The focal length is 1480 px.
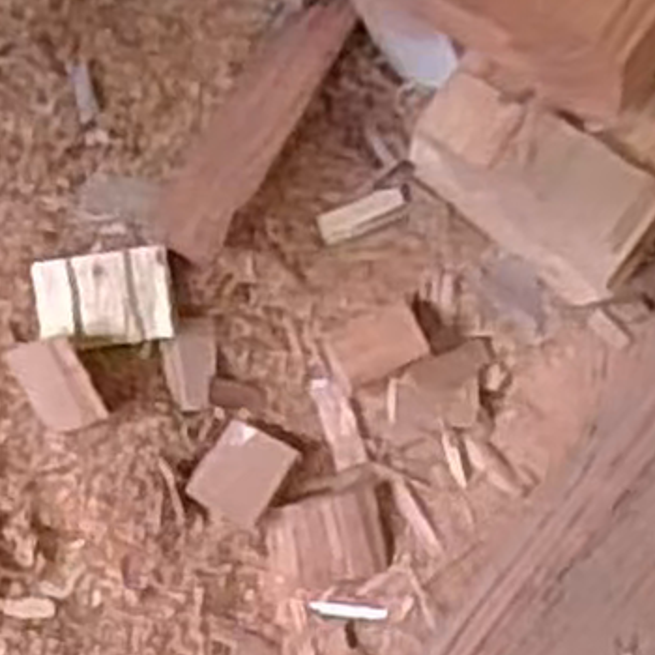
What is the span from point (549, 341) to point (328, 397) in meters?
0.114

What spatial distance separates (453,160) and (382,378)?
11.9cm

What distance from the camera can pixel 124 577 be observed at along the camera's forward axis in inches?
27.73

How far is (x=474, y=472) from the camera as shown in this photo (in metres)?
0.728

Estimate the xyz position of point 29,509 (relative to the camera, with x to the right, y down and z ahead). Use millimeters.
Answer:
(-143, 87, 699)

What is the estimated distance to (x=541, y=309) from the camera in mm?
741

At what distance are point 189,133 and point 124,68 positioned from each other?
0.139ft

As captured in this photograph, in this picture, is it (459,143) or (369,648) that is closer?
(459,143)

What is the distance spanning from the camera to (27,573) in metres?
0.695

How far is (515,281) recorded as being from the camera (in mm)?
740

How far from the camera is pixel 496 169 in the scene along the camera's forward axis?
25.19 inches

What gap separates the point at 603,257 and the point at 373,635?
8.53 inches

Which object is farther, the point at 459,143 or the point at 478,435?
the point at 478,435

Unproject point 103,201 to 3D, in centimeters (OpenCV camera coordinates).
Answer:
(-10.4, -5.8, 69.0)

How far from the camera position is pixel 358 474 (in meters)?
0.720

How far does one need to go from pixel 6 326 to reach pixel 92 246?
0.057 metres

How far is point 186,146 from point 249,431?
13.7 cm

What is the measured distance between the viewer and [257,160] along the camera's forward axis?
2.256ft

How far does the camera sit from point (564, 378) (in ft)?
2.433

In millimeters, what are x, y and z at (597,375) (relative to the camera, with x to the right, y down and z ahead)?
(133, 24, 742)
